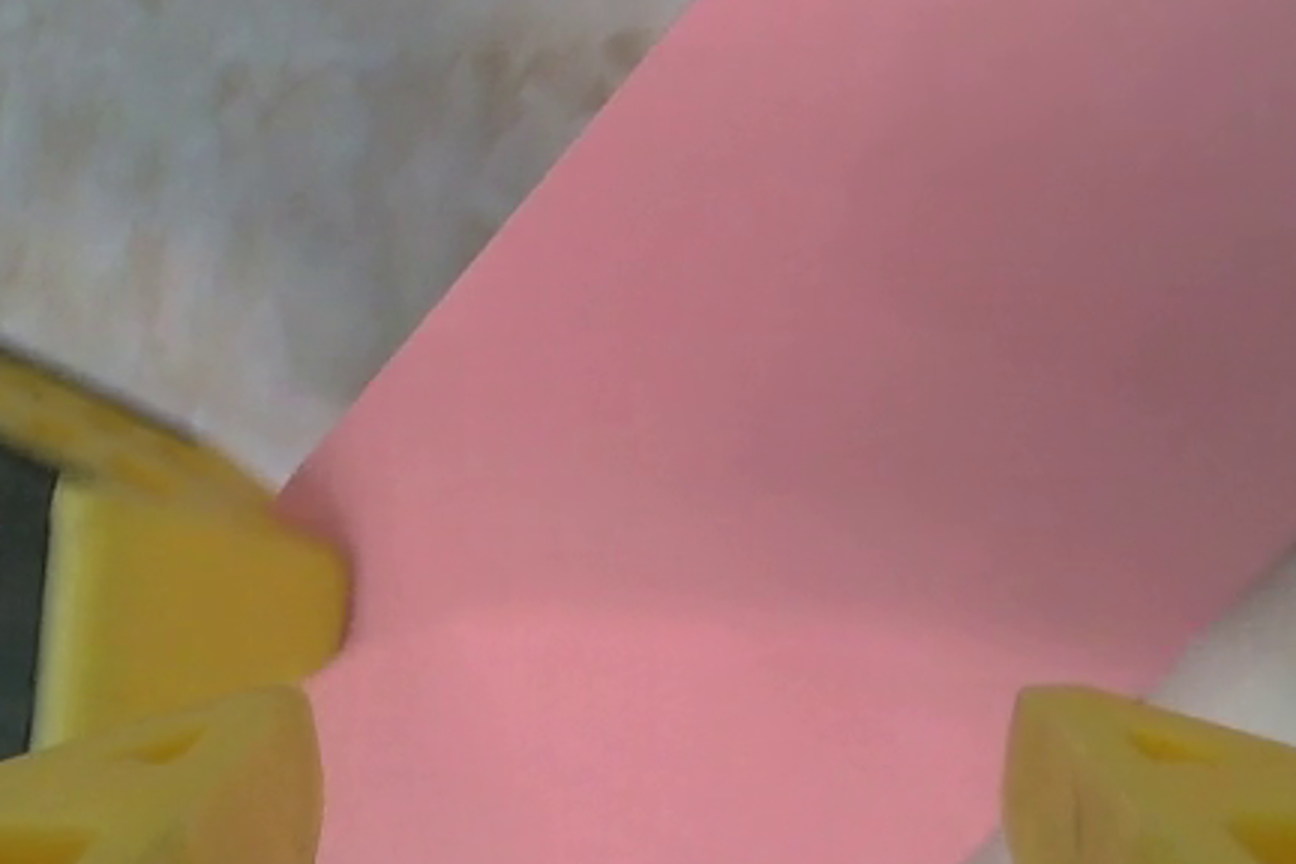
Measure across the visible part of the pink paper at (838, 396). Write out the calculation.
Actual size ≈ 9.4 cm
Opposite edges: (560, 165), (1162, 665)
Size in pixels = sqrt((1162 - 560)^2 + (665 - 165)^2) = 783 px
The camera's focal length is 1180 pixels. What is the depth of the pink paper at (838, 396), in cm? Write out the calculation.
Depth = focal length * actual size / size in pixels = 1180 * 9.4 / 783 = 14.2 cm
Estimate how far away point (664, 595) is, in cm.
15.0
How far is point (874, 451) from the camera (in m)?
0.14
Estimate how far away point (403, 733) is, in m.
0.16
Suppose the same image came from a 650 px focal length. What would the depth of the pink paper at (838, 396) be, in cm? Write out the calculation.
Depth = focal length * actual size / size in pixels = 650 * 9.4 / 783 = 7.8 cm
